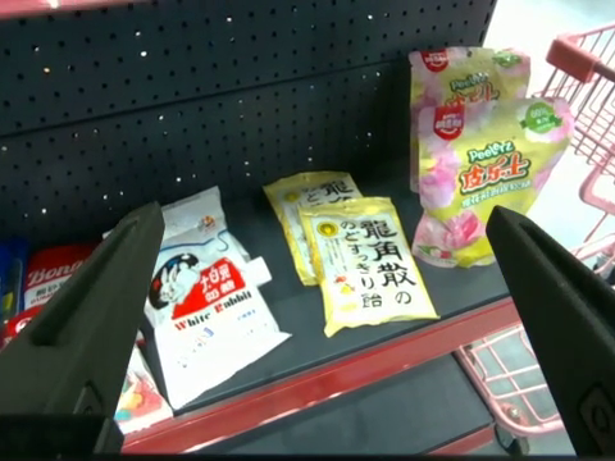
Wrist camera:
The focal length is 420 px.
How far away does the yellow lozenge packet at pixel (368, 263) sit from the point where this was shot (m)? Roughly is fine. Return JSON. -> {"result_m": 0.50}
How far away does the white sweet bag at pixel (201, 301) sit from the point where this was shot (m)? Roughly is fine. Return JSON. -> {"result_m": 0.45}
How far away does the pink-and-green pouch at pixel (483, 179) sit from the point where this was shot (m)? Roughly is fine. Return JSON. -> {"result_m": 0.47}
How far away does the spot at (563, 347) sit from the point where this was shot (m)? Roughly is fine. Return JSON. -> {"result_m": 0.09}
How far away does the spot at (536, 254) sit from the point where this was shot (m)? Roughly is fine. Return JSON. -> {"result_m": 0.11}
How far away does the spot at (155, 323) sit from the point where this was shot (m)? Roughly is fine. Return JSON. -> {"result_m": 0.43}
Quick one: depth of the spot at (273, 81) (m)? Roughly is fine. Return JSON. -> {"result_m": 0.51}
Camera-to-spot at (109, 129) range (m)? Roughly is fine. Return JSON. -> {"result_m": 0.48}
